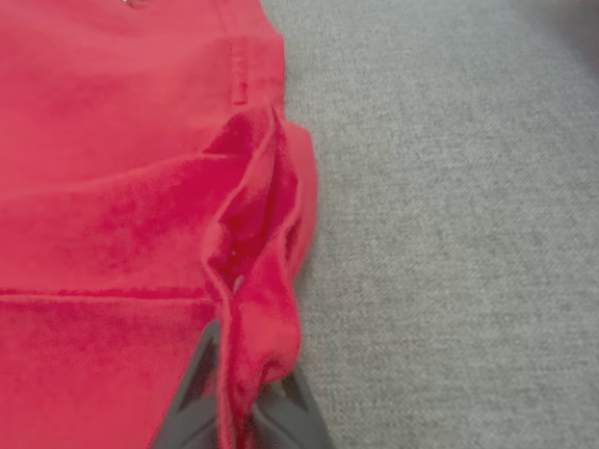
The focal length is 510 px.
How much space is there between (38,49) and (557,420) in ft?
0.596

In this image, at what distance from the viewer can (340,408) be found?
0.301ft

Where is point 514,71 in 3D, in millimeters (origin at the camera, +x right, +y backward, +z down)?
(64, -164, -45)

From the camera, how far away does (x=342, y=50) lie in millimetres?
178

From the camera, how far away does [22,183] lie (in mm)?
138

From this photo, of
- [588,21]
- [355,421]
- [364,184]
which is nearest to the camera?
[355,421]

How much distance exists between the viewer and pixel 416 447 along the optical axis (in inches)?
3.42

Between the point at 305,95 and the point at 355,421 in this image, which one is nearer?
the point at 355,421

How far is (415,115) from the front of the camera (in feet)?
0.491

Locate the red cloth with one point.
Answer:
(261, 251)

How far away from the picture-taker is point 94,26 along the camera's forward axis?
188 mm

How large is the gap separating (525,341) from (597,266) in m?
0.026

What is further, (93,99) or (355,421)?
(93,99)

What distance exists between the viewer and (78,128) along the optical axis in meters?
0.151

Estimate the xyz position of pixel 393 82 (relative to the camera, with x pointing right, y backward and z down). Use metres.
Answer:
(0.028, -0.163, -0.042)

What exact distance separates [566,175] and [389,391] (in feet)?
0.240

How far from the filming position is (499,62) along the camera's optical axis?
0.167m

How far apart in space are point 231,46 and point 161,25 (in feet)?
0.134
